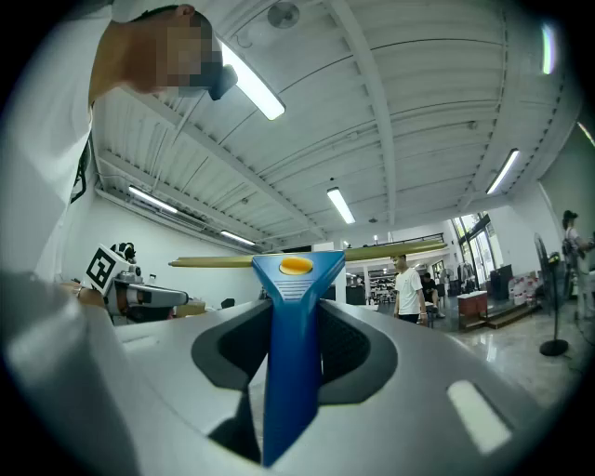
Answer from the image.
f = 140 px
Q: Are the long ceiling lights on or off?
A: The ceiling lights are on.
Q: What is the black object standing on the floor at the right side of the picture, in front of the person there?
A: A pedestal fan
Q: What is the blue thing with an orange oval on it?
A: It is a blue plastic tool with a yellowish strip across its top, held in your gripper.
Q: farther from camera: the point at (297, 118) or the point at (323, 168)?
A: Measured from the camera, the farther of the point at (297, 118) and the point at (323, 168) is the point at (323, 168).
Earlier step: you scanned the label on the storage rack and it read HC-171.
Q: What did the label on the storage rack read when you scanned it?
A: HC-171
